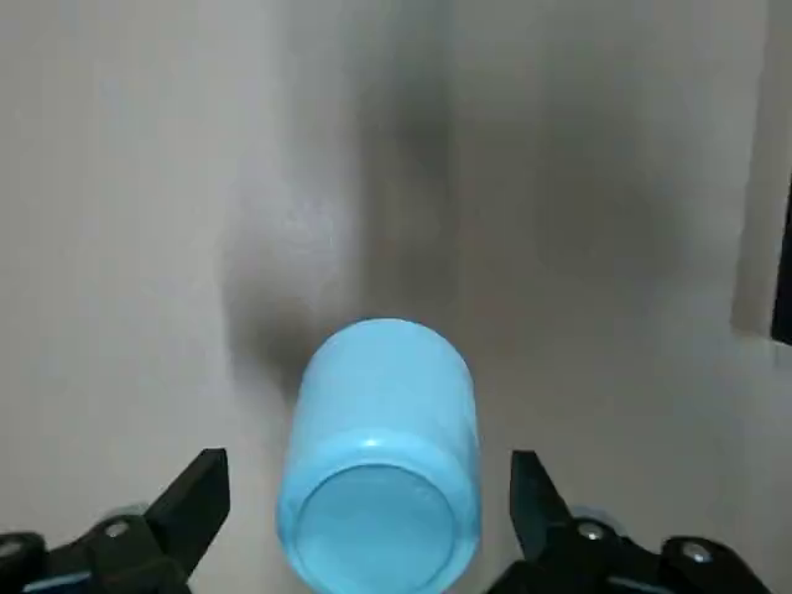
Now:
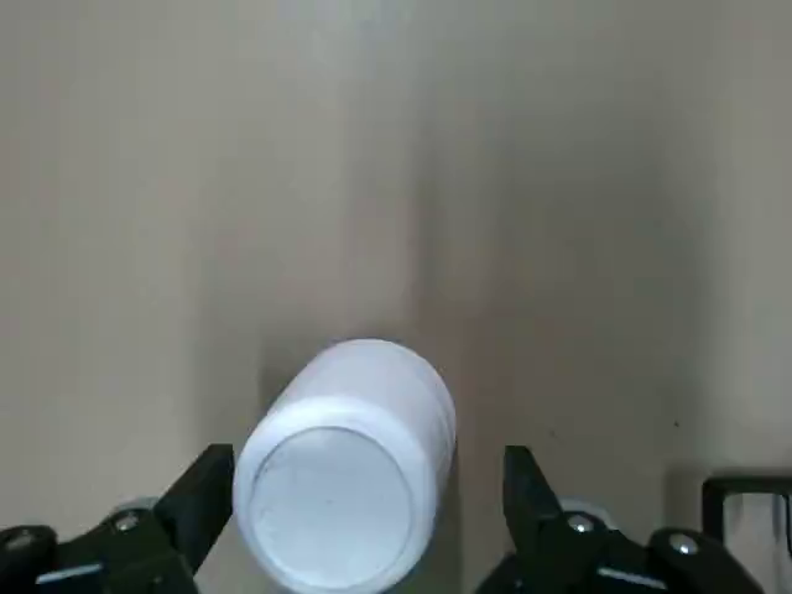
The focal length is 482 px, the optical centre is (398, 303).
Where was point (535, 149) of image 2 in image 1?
out of view
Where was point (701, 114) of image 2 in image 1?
out of view
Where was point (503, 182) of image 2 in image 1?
out of view
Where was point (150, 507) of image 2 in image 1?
on the gripper
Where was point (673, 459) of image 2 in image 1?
out of view
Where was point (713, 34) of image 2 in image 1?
out of view
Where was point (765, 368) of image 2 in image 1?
out of view
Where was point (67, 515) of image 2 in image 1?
out of view
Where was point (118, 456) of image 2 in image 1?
out of view
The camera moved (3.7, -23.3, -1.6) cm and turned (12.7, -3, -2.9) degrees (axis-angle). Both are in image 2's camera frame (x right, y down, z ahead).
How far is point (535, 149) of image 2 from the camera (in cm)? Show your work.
Same point in image 1: out of view, so can't triangulate
Depth: about 20.5 cm
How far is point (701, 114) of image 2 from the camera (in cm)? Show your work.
Same point in image 1: out of view, so can't triangulate
Depth: about 20.1 cm
